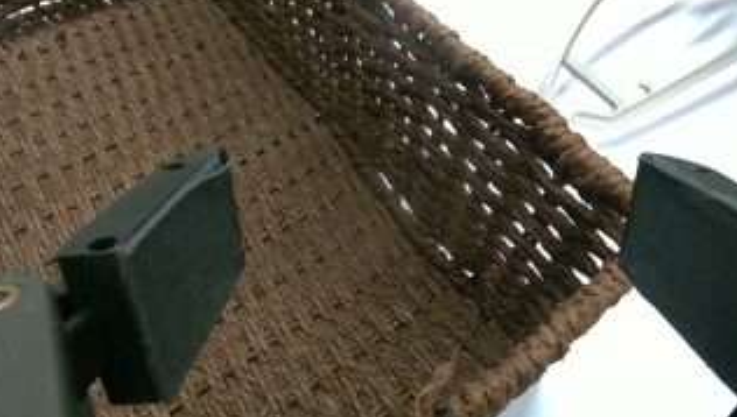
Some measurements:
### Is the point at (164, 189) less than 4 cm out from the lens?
no

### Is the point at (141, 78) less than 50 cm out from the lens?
yes

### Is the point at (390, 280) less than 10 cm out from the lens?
no

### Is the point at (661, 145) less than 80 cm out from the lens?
yes

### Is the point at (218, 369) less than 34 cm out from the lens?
yes

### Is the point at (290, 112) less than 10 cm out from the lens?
no

